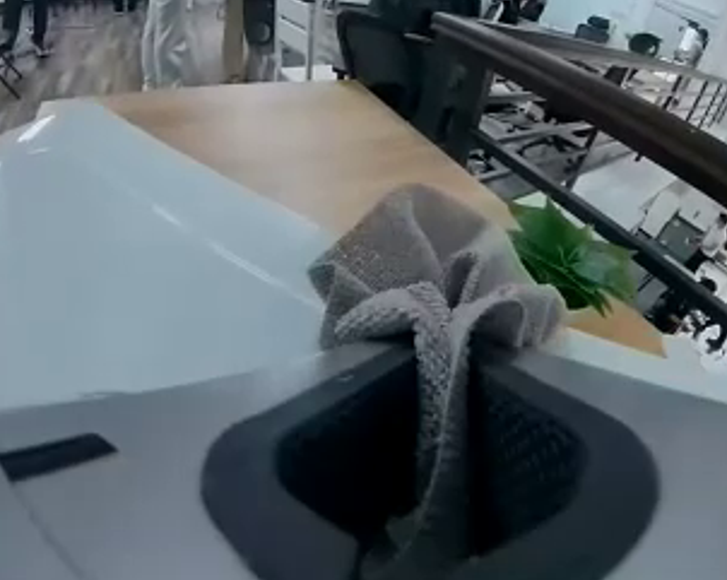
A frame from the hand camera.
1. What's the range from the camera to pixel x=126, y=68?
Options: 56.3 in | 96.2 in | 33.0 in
96.2 in
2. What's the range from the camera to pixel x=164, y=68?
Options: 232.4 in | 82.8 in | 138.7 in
82.8 in
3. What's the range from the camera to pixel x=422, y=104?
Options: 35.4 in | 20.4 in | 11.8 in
35.4 in
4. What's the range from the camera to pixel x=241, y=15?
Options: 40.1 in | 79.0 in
79.0 in
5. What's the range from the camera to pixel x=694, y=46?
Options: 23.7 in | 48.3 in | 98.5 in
98.5 in
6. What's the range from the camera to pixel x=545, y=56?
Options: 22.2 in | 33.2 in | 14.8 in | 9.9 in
22.2 in
